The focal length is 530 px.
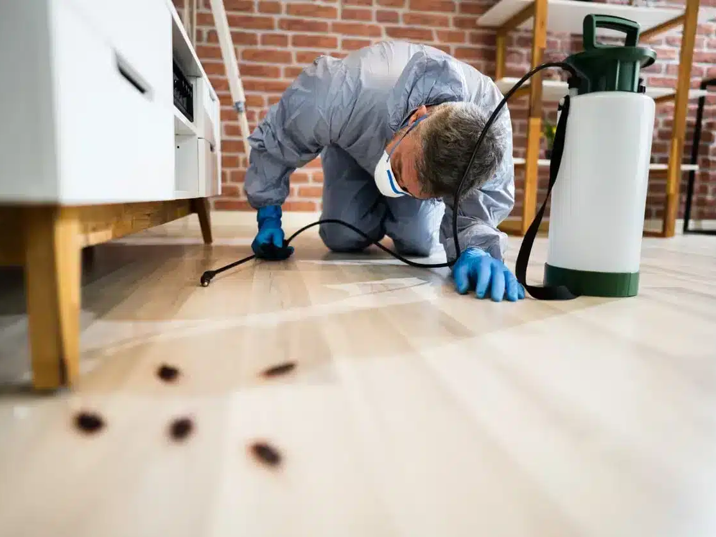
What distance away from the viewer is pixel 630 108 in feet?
3.23

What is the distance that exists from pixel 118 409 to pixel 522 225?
268 cm

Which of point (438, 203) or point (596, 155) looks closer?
point (596, 155)

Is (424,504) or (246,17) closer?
(424,504)

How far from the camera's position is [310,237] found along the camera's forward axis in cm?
240

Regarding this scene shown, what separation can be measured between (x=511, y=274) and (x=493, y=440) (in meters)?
0.71

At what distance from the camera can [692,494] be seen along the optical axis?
0.40 meters

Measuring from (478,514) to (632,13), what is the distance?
3.15 m

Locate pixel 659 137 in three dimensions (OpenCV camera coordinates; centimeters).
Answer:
(194, -84, 340)

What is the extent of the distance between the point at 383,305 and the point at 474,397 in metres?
0.44

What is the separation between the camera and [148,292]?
1080 millimetres

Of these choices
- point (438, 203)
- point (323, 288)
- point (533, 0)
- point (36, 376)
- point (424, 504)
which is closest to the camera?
point (424, 504)

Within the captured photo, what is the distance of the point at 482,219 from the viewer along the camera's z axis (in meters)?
1.38

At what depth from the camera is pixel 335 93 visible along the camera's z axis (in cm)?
144

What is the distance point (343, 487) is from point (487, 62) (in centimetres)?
323

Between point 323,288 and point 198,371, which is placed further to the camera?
point 323,288

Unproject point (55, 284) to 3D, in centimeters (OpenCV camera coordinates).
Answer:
(-30, 2, 52)

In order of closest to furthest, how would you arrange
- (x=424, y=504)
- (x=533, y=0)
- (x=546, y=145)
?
(x=424, y=504) → (x=533, y=0) → (x=546, y=145)

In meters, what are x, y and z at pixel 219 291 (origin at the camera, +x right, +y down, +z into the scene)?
(-0.29, 0.05, 1.11)

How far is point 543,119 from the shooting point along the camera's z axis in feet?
10.8

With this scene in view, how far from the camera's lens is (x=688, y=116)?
3.49 meters

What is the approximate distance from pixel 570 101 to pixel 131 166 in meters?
0.82

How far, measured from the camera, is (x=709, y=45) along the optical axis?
3.40 metres
